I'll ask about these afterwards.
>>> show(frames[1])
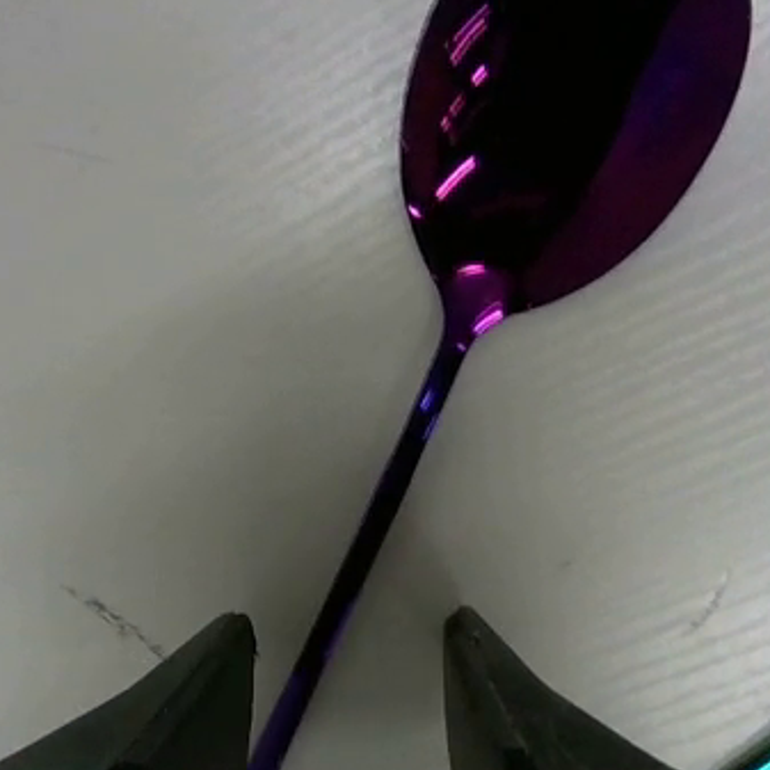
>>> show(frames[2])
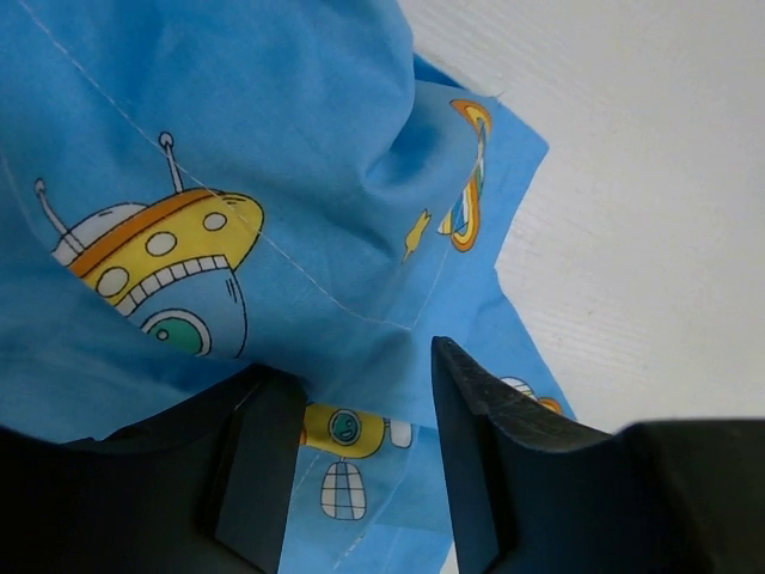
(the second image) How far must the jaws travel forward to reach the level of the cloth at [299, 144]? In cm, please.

1.3 cm.

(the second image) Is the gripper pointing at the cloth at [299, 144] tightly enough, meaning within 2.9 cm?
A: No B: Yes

A

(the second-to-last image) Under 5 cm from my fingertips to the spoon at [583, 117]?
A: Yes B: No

B

